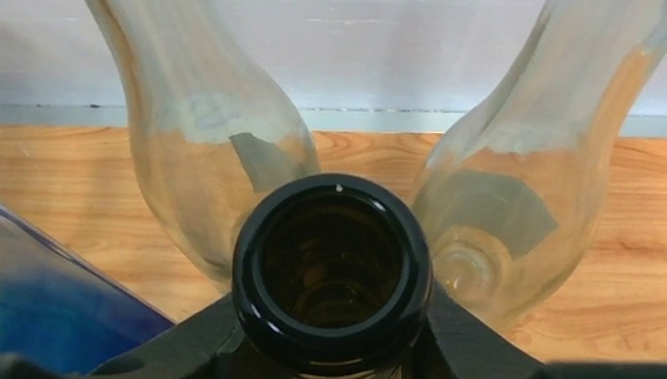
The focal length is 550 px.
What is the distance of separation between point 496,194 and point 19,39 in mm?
362

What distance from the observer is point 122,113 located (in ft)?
1.461

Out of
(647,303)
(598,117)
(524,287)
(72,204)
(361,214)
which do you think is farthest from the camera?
(72,204)

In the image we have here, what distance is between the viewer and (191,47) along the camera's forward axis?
0.166m

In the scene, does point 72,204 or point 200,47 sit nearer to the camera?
point 200,47

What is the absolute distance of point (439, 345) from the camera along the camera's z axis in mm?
84

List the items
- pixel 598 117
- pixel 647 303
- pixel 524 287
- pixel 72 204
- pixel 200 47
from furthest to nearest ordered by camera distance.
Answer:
pixel 72 204, pixel 647 303, pixel 524 287, pixel 200 47, pixel 598 117

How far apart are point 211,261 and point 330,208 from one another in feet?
0.521

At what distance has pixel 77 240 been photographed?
39.5 centimetres

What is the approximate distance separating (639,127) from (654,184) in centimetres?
5.6

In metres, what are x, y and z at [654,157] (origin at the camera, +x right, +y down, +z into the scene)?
(0.243, -0.024, 0.395)

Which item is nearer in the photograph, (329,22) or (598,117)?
(598,117)

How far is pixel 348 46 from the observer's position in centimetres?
37.9

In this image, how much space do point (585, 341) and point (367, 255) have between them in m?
0.289

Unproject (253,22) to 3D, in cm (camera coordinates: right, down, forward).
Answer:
(-5.2, -11.0, 36.3)

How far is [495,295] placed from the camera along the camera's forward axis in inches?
9.11

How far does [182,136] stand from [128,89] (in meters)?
0.023

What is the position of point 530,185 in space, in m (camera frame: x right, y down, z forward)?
(0.066, -0.001, 0.178)

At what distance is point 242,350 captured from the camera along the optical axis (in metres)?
0.090

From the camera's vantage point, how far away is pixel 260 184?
0.718 ft

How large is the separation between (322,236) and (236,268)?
2.2 centimetres

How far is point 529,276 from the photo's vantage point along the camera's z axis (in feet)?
0.723
